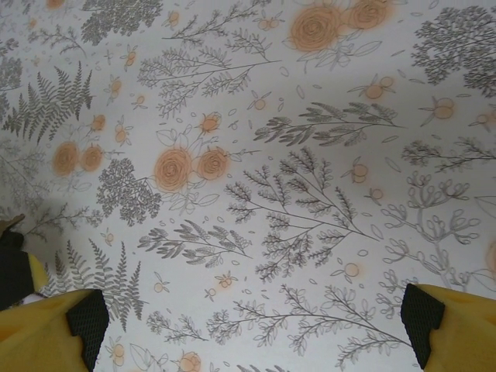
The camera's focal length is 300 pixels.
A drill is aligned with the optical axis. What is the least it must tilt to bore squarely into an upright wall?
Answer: 65 degrees.
